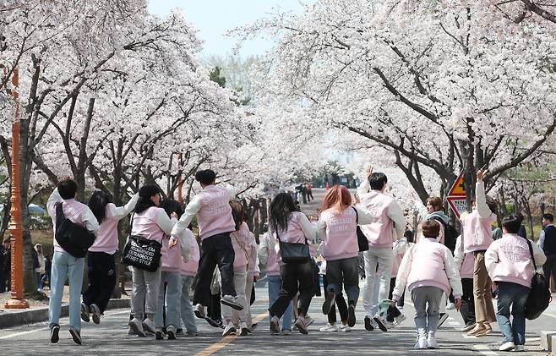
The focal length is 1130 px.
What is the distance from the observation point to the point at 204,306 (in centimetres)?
1316

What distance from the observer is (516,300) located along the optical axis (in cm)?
1164

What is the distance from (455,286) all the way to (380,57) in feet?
62.1

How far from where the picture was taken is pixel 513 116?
2908cm

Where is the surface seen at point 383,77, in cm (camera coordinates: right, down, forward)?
(284, -271, 3048)

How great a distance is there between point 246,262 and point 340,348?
275 centimetres

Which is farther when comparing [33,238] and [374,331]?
[33,238]

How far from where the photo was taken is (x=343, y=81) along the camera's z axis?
32.2 m

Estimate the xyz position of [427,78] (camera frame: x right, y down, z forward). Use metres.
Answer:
(4.17, -2.79, 31.58)

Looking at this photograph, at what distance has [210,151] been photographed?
4609 centimetres

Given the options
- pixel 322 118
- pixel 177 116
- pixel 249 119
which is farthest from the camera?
pixel 249 119

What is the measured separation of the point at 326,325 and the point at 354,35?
15.8 m

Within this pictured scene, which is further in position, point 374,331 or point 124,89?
point 124,89

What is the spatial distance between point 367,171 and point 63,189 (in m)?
3.98

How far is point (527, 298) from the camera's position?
1163cm

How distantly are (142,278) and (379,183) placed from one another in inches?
122

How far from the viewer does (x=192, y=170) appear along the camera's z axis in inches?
1812

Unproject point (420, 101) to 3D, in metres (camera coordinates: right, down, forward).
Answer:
(3.89, -2.10, 30.88)

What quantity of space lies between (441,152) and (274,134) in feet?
22.2

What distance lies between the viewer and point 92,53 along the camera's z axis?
1819 centimetres

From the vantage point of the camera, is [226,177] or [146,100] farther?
[226,177]

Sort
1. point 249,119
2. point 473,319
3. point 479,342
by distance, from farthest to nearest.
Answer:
point 249,119, point 473,319, point 479,342

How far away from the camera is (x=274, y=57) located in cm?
3067
